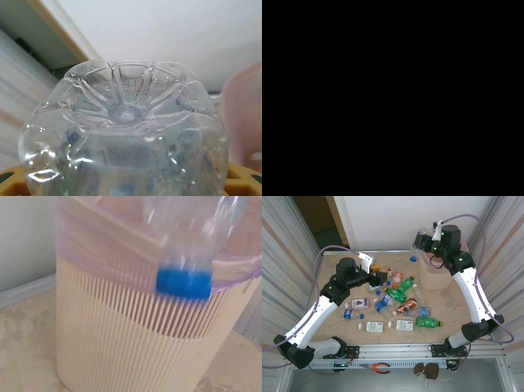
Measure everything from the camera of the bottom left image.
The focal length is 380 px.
the spot at pixel column 138, row 321 observed depth: 39.4 centimetres
range the spot at pixel column 254, row 384 to the spot at pixel column 138, row 321: 35.6 centimetres
direct distance the spot at pixel column 108, row 235–the spot at pixel column 108, row 289: 6.2 centimetres
